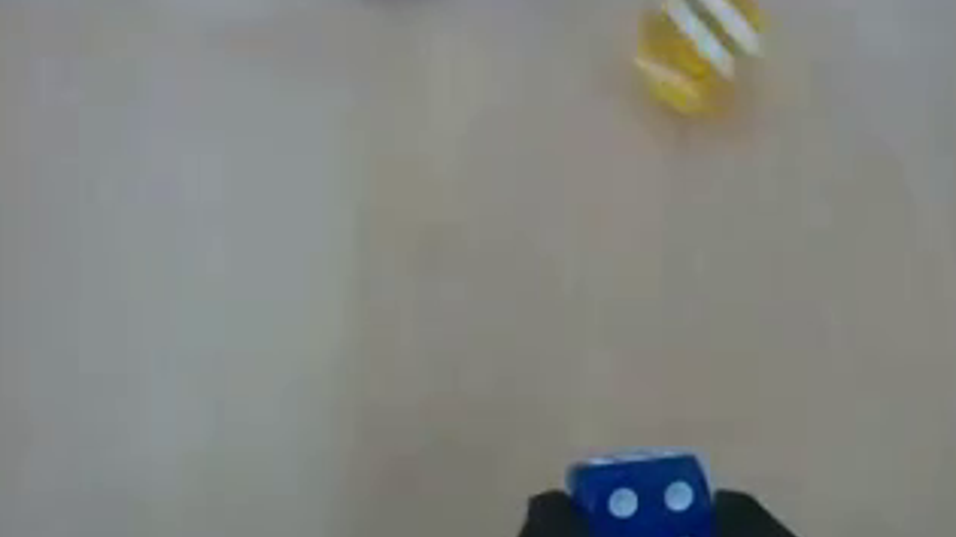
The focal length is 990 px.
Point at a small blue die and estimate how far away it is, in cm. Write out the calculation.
Position in the image: (638, 529)
Edge pixels: (593, 528), (711, 517)
Apparent span = sqrt((711 - 593)^2 + (528 - 517)^2) = 119 px
Physical span ≈ 1.2 cm
Distance from the camera = focal length * physical span / apparent span = 990 * 1.2 / 119 = 10.0 cm
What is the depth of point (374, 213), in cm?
14.8
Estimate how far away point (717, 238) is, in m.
0.151
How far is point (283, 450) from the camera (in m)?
0.145
